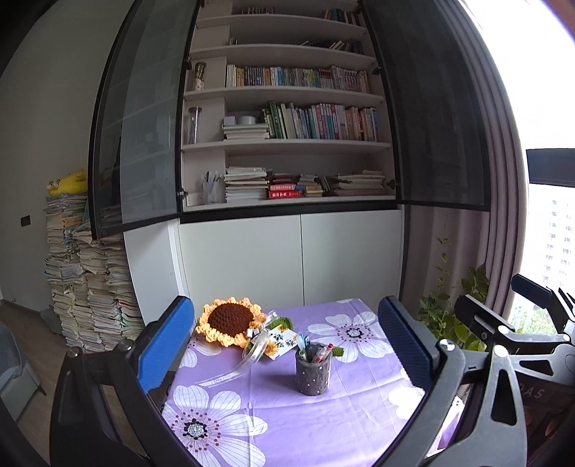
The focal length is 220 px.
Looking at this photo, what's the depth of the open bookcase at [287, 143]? 907 mm
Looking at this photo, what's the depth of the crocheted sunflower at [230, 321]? 549 mm
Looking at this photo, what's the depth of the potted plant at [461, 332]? 565 mm
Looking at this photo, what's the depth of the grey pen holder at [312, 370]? 344 mm
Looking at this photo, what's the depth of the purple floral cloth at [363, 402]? 321 mm
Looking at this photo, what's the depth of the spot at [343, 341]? 538 mm
